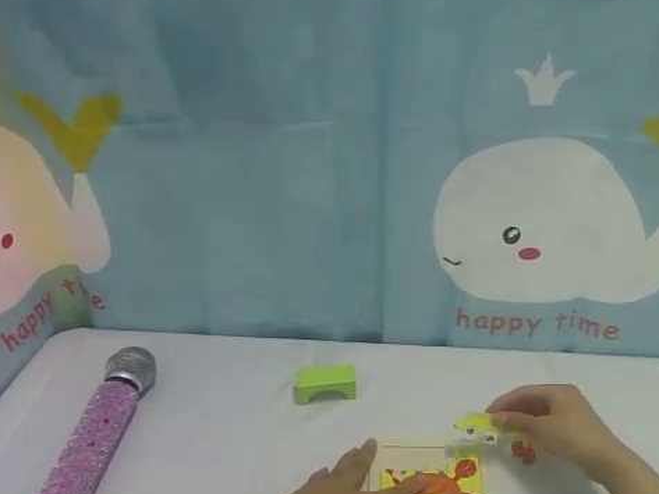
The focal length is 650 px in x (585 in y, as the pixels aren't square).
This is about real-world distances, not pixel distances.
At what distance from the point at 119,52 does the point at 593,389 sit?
59.5 centimetres

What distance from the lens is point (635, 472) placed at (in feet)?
1.486

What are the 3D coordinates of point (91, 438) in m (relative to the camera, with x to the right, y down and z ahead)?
(-0.209, 0.188, 0.584)

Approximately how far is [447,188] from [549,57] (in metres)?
0.162

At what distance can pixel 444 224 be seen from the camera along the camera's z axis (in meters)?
0.656

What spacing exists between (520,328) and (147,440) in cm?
40.9

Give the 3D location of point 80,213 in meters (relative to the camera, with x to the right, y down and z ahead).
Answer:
(-0.258, -0.038, 0.697)

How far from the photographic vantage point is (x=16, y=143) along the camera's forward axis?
700mm

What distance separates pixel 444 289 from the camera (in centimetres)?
69.8

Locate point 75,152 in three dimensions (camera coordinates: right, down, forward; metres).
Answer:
(-0.247, -0.103, 0.654)

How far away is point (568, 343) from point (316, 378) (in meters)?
0.293

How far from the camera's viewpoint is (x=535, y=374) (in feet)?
2.283

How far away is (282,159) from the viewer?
63.3 cm

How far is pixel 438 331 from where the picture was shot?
73.8cm

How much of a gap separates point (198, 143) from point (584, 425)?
1.456 ft

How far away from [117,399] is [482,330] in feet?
1.288

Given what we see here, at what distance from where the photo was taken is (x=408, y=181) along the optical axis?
2.072ft

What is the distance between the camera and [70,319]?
2.642 feet
